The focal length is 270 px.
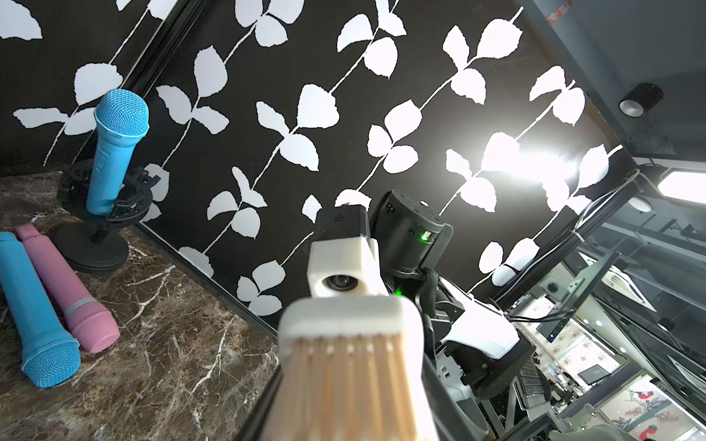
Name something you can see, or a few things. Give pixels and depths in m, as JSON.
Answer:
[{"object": "pink microphone", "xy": [68, 286], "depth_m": 0.405}]

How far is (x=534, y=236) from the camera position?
0.714 metres

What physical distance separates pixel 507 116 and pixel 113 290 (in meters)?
0.891

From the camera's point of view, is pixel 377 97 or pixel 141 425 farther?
pixel 377 97

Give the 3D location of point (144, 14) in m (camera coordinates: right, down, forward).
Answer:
(-0.410, -0.380, 0.515)

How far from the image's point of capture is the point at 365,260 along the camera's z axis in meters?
0.127

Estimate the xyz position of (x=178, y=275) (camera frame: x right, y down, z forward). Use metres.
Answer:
(-0.395, 0.115, 0.611)

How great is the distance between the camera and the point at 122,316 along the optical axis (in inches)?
18.35

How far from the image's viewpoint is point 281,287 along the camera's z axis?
75.8cm

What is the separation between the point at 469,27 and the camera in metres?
0.585

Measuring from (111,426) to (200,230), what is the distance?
1.409 ft

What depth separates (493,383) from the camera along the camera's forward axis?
0.405m

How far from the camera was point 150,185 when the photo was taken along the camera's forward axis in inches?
17.87

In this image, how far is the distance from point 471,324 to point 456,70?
533 millimetres

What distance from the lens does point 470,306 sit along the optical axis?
34.8cm

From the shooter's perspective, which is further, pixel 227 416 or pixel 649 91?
pixel 649 91

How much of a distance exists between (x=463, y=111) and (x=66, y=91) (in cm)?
81.9

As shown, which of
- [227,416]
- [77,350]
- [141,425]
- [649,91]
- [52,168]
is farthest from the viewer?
[649,91]
